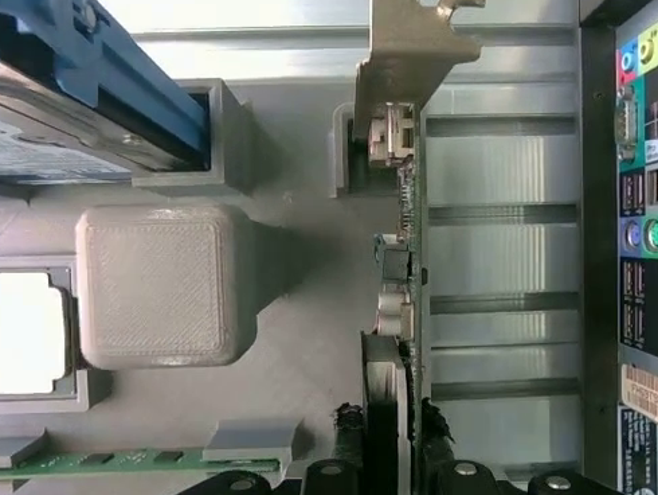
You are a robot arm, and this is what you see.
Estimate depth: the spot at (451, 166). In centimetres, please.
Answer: Approximately 23.7 cm.
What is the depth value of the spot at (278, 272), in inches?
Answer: The camera is 9.1 in from the spot at (278, 272).
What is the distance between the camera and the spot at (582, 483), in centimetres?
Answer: Approximately 9.5 cm.
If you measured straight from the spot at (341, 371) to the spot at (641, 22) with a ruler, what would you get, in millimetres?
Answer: Just about 185 mm.
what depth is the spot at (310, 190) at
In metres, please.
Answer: About 0.233 m.
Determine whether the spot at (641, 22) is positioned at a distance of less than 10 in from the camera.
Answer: Yes
